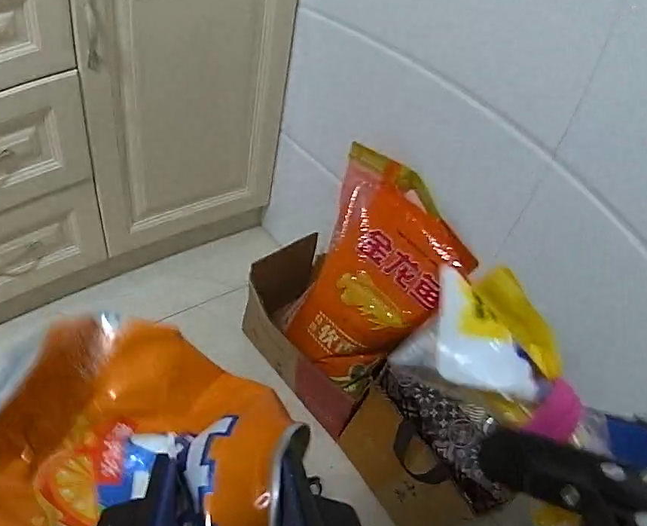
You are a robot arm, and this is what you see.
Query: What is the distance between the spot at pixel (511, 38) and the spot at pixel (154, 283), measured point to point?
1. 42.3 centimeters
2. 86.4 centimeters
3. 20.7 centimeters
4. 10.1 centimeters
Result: 2. 86.4 centimeters
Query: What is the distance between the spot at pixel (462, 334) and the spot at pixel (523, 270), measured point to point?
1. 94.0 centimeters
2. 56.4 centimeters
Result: 2. 56.4 centimeters
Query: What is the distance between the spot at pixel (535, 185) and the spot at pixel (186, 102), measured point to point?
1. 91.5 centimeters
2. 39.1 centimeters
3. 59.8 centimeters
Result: 3. 59.8 centimeters
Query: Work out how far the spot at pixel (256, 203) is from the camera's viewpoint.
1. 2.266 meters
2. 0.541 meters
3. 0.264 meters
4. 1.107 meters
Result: 4. 1.107 meters
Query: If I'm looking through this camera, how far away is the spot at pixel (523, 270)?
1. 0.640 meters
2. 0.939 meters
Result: 1. 0.640 meters
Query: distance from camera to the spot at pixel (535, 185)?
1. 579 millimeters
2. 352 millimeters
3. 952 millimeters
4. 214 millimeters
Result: 1. 579 millimeters
